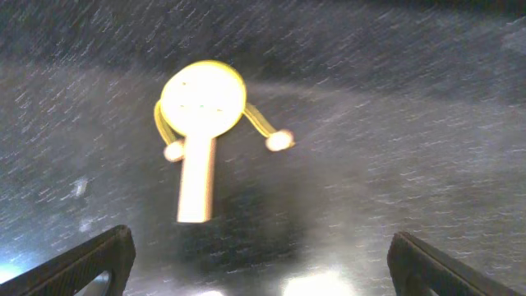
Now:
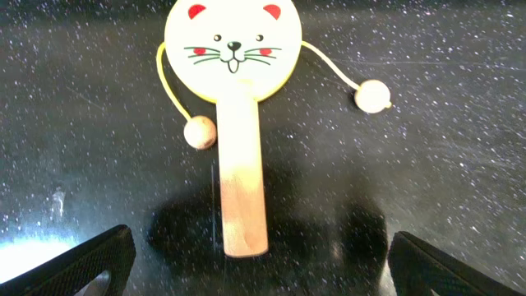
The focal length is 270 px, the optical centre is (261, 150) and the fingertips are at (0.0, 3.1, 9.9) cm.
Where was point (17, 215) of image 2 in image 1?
[49, 192]
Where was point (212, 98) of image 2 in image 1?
[184, 133]
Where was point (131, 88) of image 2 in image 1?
[136, 122]
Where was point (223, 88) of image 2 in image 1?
[192, 128]
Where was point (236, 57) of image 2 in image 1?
[202, 111]
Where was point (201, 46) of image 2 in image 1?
[183, 104]
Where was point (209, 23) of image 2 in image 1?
[190, 92]
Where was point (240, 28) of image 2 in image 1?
[207, 97]
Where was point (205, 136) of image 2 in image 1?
[177, 155]
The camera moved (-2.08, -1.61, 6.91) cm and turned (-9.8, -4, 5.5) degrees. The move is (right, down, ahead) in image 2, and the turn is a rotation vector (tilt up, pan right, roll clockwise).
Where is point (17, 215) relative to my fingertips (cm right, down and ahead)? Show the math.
Match in image 1: (49, 192)
Lens distortion: small
With the camera's turn undone = (49, 192) rotated by (9.8, 4, -5.5) degrees = (84, 163)
Disparity in x = 84 − 17 = 67 px
Pixels from centre = 84 − 261 = -177 px
Depth = (focal length × move right − pixels from centre × move ahead) / disparity = (270 × (-2.08) − (-177) × 6.91) / 67 = (-561.6 − (-1223.07)) / 67 = 661.47 / 67 = 9.9 cm
Right of the camera = (x − centre x) × depth / focal length = (17 − 261) × 9.9 / 270 = -8.9 cm
Down from the camera = (y − centre y) × depth / focal length = (215 − 150) × 9.9 / 270 = 2.4 cm
Offset = (right, down, depth) − fingertips = (-8.9, 2.4, 9.9) − (0.0, 3.1, 9.9) = (-8.9, -0.7, 0.0) cm
Between the fingers? no
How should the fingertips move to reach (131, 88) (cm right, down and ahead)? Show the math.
Match in image 1: (136, 122)
Lens distortion: small
With the camera's turn undone = (136, 122) rotated by (9.8, 4, -5.5) degrees = (151, 87)
Disparity in x = 151 − 131 = 20 px
Pixels from centre = 151 − 261 = -110 px
Depth = (focal length × move right − pixels from centre × move ahead) / disparity = (270 × (-2.08) − (-110) × 6.91) / 20 = (-561.6 − (-760.1)) / 20 = 198.5 / 20 = 9.9 cm
Right of the camera = (x − centre x) × depth / focal length = (131 − 261) × 9.9 / 270 = -4.8 cm
Down from the camera = (y − centre y) × depth / focal length = (88 − 150) × 9.9 / 270 = -2.3 cm
Offset = (right, down, depth) − fingertips = (-4.8, -2.3, 9.9) − (0.0, 3.1, 9.9) = (-4.8, -5.4, 0.0) cm
Between the fingers? no
